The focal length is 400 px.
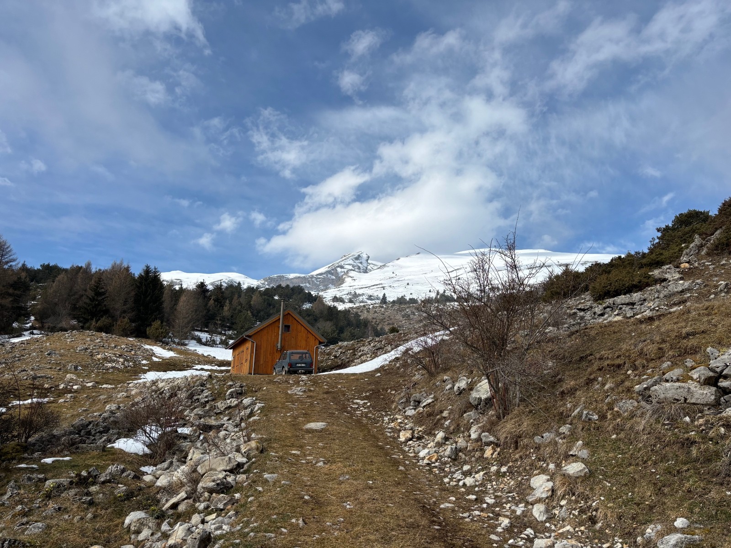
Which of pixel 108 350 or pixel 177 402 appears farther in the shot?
pixel 108 350

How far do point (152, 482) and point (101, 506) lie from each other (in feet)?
4.05

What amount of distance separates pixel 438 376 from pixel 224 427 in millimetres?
7616

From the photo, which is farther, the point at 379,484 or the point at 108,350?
the point at 108,350

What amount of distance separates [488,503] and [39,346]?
109ft

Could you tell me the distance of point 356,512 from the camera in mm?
5895

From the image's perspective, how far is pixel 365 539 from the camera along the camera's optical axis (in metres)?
5.13

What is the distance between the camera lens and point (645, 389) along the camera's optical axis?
6.88 metres

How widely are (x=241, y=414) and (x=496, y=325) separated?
8364 mm

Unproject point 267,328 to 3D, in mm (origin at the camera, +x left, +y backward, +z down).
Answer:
(7805, -31875, 4368)

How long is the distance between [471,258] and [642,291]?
11.4 m

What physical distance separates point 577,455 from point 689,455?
1485mm

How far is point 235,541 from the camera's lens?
16.6 ft

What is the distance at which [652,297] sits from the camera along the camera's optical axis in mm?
16047

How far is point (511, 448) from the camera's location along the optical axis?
7762mm

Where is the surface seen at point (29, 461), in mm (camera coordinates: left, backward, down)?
(7167, -8508, 4005)

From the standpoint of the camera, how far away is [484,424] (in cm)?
899

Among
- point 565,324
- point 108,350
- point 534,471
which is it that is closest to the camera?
point 534,471

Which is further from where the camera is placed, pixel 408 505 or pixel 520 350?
pixel 520 350

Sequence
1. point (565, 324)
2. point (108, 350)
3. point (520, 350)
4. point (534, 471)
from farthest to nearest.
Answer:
point (108, 350)
point (565, 324)
point (520, 350)
point (534, 471)

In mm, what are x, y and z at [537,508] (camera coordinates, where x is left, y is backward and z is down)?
(-2488, -5777, 3402)

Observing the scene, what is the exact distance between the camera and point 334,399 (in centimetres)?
1578

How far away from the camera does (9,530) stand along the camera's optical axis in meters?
5.95
